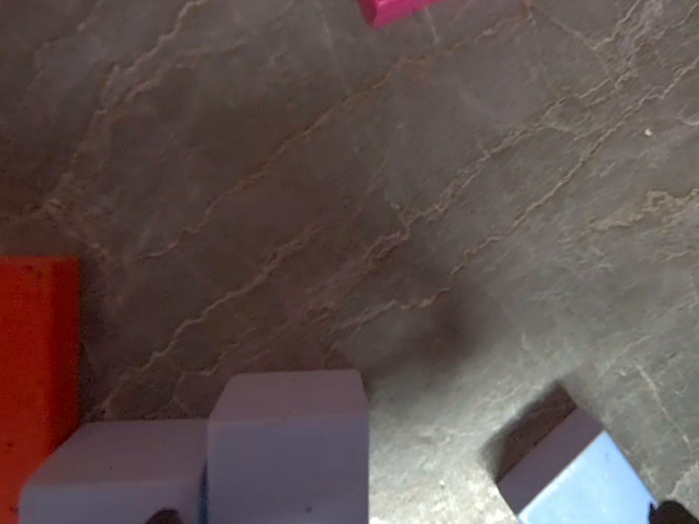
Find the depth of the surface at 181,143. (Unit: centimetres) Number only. 12.8
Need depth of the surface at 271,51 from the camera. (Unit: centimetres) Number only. 12.7
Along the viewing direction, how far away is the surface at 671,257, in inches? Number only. 5.4
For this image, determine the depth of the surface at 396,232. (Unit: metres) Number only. 0.133
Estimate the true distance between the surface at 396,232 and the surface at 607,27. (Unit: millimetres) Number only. 74
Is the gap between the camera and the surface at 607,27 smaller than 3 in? Nope.
